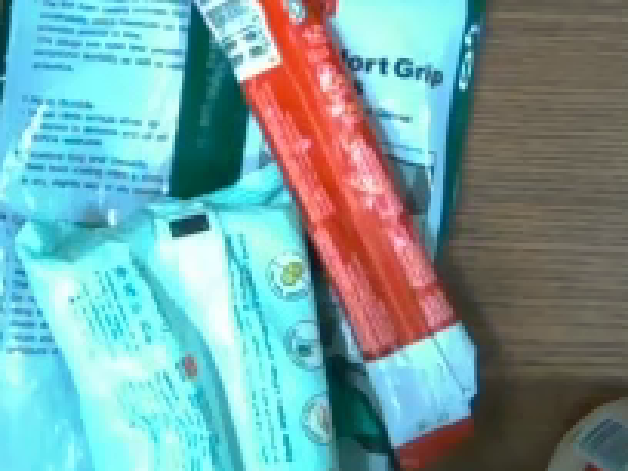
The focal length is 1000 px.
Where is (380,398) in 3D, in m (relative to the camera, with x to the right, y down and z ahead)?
(0.017, 0.043, 0.277)

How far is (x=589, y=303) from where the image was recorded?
0.317m

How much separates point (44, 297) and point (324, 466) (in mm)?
84

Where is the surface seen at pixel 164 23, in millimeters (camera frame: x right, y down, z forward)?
(-42, -60, 274)

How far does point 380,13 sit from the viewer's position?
28.3cm

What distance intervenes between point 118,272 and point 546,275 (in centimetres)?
13.5

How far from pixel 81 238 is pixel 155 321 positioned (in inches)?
1.10

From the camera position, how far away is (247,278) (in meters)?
0.266

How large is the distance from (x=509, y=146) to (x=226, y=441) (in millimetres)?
124

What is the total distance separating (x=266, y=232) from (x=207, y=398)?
4.6 cm

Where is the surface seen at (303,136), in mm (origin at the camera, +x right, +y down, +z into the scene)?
(-3, -27, 270)

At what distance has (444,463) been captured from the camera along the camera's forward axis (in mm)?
314

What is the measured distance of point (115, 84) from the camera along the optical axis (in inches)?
10.77

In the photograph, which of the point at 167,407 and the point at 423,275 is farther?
the point at 423,275

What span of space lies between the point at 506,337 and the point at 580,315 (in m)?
0.024

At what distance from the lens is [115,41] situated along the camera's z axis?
27.3cm

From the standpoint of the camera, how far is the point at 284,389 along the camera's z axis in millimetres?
265

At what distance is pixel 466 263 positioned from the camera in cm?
31.0

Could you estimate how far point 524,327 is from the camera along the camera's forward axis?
1.031ft
